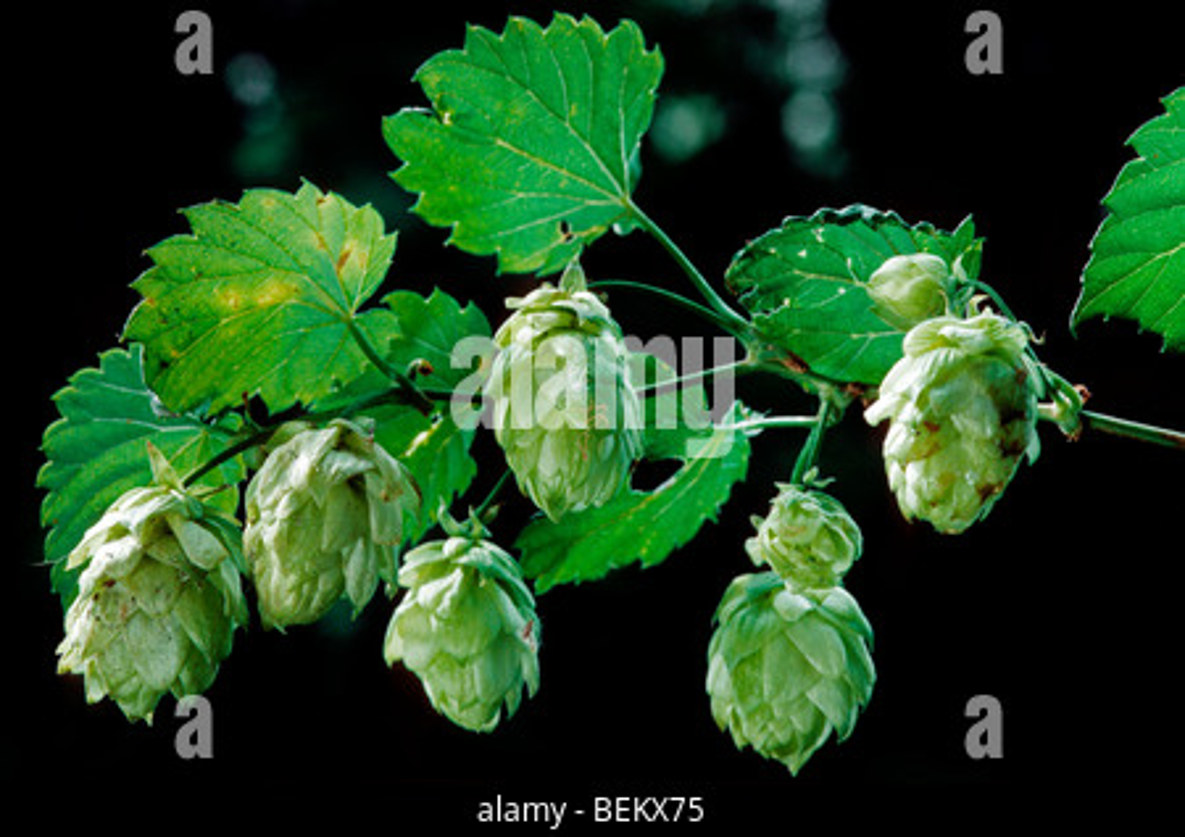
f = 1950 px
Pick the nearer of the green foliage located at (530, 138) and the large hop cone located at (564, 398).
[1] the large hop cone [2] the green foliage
1
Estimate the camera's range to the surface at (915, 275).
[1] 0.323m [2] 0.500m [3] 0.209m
1
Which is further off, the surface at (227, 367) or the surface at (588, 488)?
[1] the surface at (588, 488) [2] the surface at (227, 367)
2
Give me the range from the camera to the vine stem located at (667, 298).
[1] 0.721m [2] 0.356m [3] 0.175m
2
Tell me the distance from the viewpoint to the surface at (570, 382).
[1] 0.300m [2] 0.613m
1
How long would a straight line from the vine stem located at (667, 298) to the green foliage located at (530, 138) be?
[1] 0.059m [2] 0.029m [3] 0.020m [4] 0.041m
4
